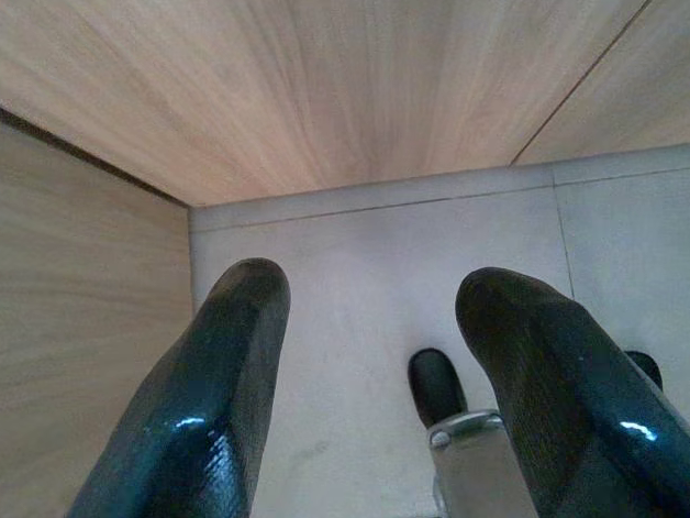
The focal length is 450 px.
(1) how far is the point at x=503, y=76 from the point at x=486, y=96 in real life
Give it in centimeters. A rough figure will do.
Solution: Around 4 cm
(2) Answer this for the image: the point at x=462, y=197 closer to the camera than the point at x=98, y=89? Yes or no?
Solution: No
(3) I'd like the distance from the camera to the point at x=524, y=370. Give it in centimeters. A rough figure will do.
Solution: Around 7 cm
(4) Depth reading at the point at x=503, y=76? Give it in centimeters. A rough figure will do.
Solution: Around 37 cm
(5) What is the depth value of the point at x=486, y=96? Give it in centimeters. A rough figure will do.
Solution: Around 40 cm
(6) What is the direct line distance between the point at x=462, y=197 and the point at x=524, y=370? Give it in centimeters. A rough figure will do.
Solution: Around 62 cm
